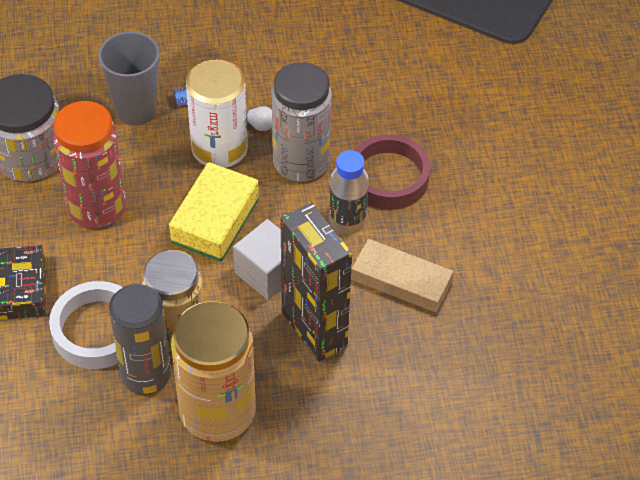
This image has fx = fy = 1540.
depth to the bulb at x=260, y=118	1.8m
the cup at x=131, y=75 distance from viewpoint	1.7m
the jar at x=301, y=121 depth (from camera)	1.7m
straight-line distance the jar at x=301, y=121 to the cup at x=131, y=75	0.2m
